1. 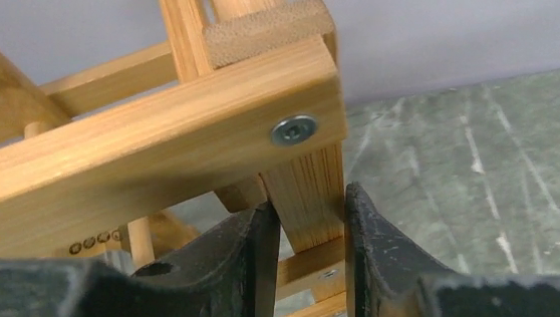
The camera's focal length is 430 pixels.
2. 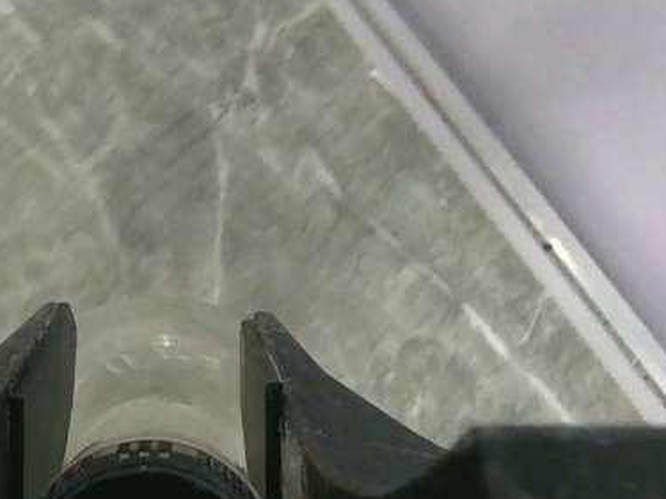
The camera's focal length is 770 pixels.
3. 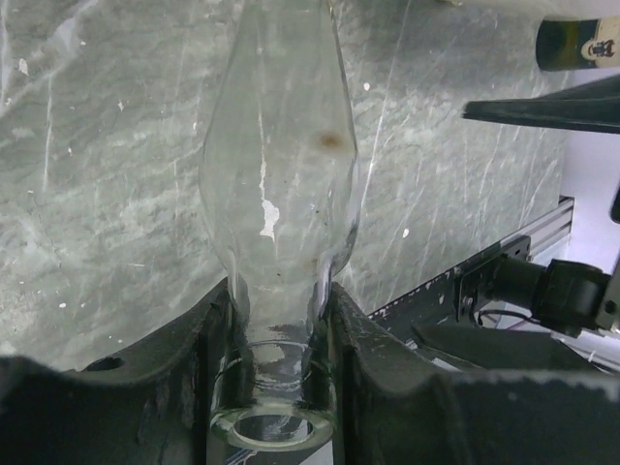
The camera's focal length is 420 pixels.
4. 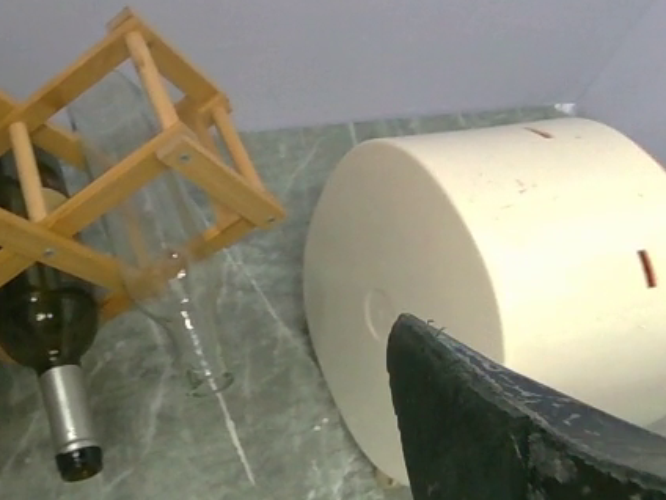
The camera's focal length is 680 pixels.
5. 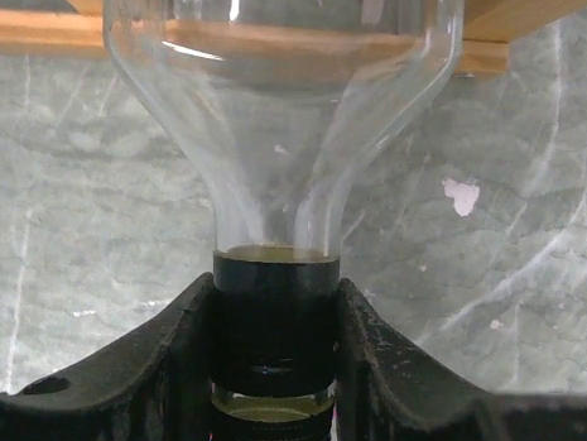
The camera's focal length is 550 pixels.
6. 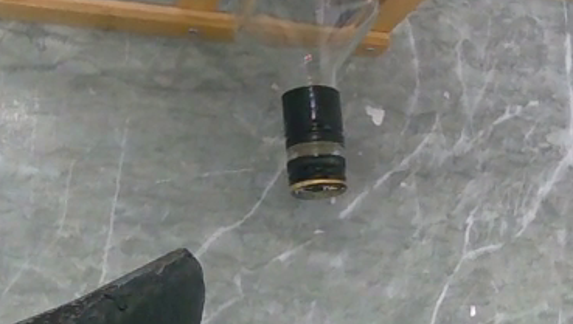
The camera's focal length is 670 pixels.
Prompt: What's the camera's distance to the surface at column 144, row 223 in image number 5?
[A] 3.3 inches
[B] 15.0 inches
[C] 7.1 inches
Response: C

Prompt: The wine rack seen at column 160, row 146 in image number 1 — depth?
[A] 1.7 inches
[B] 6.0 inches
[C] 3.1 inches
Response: C

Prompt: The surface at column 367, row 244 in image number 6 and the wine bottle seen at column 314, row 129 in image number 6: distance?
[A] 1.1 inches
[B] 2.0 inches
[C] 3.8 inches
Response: C

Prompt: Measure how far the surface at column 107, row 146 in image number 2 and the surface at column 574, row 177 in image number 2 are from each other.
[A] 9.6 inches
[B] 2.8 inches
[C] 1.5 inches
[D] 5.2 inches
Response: A

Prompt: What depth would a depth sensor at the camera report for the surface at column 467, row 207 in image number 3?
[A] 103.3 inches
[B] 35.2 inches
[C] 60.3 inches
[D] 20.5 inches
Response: D

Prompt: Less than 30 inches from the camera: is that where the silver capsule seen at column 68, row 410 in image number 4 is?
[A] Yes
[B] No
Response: A

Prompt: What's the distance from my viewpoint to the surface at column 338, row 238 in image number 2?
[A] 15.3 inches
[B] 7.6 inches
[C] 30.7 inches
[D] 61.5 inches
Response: A

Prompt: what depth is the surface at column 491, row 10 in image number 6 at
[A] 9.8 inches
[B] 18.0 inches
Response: B

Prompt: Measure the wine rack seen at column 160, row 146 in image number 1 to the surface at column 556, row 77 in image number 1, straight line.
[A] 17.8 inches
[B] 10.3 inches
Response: A

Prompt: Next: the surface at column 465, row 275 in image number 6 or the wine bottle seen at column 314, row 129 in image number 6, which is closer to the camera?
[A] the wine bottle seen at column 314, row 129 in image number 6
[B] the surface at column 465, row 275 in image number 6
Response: A

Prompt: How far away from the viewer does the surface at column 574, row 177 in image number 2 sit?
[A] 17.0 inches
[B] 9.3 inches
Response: A

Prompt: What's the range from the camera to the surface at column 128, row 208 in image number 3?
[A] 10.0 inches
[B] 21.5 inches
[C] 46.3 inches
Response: A

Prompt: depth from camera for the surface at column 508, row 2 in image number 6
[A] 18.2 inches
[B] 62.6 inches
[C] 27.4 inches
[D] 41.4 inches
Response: A

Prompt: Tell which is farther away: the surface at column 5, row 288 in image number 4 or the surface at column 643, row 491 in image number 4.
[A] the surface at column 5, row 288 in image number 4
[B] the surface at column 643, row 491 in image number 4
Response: A

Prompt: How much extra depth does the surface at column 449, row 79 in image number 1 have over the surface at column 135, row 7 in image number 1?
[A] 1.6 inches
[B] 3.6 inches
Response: B

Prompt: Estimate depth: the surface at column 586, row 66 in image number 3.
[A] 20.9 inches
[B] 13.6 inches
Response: A

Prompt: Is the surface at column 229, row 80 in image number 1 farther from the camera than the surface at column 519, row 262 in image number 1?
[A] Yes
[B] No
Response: B

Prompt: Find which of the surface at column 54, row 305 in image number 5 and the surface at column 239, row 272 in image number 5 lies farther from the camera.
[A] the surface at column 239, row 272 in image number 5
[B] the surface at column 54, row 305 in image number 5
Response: B

